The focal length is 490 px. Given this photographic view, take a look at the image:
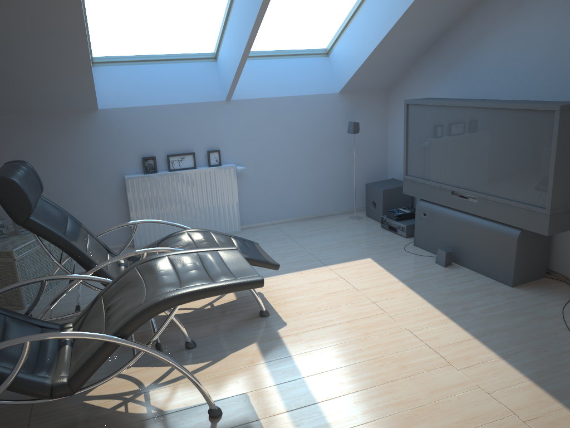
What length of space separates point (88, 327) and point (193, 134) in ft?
9.97

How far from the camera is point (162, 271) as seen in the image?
2.87 m

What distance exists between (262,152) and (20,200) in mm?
3128

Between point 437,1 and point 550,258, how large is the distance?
245 cm

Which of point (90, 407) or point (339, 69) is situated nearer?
point (90, 407)

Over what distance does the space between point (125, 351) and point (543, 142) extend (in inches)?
130

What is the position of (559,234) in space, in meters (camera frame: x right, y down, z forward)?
(2.25, 0.17, 4.05)

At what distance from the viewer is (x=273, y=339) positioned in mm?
3389

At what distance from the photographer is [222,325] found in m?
3.63

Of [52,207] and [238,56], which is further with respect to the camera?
[238,56]

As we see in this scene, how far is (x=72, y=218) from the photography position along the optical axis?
12.2 ft

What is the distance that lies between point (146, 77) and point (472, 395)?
4.35 m

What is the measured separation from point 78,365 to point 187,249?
949 millimetres

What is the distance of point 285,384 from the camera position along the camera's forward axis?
2.89 m

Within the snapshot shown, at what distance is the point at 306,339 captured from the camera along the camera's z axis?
3.37 meters

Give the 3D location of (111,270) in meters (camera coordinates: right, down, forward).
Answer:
(-1.27, 0.41, 3.61)

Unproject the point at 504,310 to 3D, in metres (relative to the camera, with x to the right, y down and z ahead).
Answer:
(1.61, 0.71, 3.63)

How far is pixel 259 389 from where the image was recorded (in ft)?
9.37

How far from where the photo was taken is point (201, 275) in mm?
2770

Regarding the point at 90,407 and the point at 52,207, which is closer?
the point at 90,407

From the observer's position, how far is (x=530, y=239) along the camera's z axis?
3945 mm

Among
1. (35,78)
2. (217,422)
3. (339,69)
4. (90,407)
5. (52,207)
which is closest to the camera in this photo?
(217,422)

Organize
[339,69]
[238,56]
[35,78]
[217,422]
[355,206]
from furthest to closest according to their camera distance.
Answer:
[355,206] > [339,69] > [238,56] > [35,78] > [217,422]
